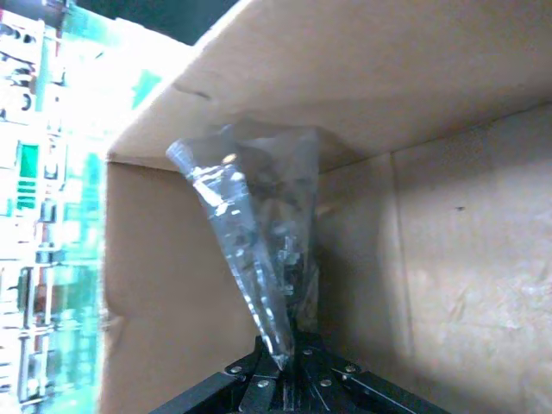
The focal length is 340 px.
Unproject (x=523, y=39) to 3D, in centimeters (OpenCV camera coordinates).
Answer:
(9.2, -6.1, 12.3)

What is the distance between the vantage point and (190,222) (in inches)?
10.04

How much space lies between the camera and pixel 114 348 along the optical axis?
0.684ft

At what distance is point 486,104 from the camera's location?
170 millimetres

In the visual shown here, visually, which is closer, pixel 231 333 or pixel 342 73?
pixel 342 73

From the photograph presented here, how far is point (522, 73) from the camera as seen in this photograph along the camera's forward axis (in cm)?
14.4

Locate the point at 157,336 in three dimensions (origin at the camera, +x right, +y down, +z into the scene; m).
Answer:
(-0.078, 0.088, 0.226)

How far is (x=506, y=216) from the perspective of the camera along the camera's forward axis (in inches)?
7.13

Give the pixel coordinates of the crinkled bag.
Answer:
(258, 232)

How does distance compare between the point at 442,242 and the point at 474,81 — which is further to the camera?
the point at 442,242

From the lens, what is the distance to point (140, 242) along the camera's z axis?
9.01 inches

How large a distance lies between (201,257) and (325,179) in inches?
4.57

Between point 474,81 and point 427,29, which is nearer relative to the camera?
point 427,29

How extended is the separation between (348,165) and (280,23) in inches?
6.33

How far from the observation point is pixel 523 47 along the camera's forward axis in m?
0.127

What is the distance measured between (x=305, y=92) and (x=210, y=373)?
206 millimetres

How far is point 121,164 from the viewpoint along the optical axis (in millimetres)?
228

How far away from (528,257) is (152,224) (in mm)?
226
